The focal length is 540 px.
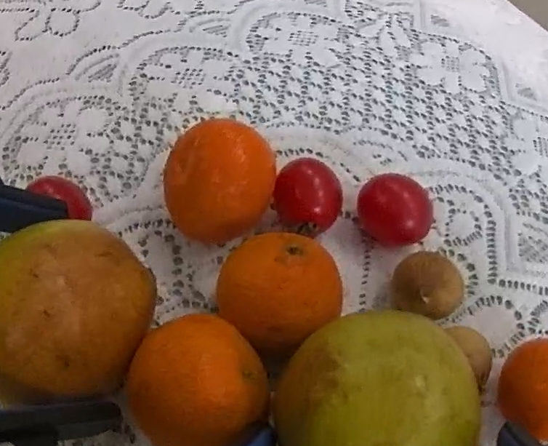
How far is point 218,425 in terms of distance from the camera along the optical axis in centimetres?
14.9

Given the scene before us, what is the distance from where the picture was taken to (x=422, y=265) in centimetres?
20.2

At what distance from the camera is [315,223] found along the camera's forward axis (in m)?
0.214

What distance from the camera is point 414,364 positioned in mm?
121

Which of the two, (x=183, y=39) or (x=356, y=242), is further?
(x=183, y=39)

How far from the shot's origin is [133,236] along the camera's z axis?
0.225 m

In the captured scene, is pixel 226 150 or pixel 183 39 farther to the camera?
pixel 183 39

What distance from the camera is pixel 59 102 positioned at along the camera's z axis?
0.268 m

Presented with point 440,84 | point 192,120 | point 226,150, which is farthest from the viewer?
point 440,84

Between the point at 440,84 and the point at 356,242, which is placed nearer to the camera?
the point at 356,242

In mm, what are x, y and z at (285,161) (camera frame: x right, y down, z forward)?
(5, -28, 254)

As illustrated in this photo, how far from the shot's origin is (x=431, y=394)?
0.385 feet

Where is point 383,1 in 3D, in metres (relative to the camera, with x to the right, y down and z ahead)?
(0.067, -0.151, 0.342)

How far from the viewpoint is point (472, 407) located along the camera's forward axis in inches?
4.80

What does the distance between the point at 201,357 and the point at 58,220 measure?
0.222ft

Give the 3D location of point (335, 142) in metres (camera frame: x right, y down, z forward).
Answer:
(0.029, -0.039, 0.263)

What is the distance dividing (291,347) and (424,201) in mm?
84

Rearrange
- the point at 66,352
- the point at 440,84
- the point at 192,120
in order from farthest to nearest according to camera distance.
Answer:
the point at 440,84
the point at 192,120
the point at 66,352

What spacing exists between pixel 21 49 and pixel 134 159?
126mm

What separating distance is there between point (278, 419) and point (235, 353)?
0.031 m

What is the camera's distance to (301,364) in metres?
0.134

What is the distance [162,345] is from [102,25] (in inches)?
8.92

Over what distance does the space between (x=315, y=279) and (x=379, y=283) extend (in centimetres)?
4.9
